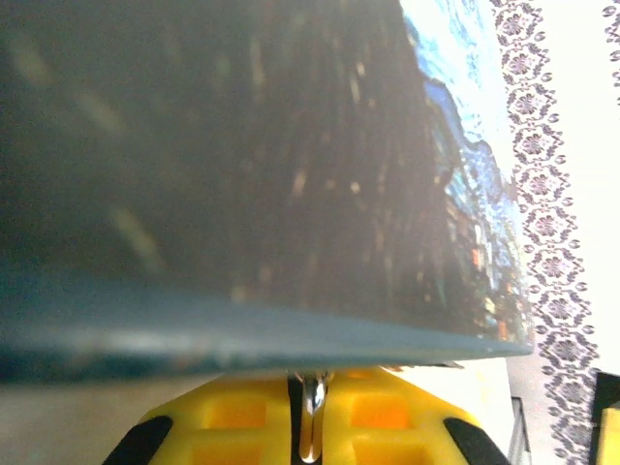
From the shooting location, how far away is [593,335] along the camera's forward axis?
0.516 m

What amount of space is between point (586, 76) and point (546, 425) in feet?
1.628

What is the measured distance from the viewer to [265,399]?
0.230 ft

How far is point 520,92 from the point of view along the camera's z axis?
0.552 metres

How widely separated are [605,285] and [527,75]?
313 mm

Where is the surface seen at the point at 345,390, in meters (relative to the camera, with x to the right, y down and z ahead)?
(0.008, 0.029, 0.072)

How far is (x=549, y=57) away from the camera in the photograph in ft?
1.744

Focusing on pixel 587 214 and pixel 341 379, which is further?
pixel 587 214

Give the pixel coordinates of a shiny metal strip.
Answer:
(311, 418)

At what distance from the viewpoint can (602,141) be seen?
503mm

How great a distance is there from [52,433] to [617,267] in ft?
2.064

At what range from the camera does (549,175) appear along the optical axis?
53.7 centimetres

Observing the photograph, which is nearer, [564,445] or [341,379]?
[341,379]

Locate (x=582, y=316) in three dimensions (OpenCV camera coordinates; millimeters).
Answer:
(386, 111, 521)

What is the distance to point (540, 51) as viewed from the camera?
538mm

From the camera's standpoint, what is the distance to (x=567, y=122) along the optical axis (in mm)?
523

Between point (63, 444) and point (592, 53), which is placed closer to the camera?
point (63, 444)

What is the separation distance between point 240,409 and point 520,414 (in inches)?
25.15
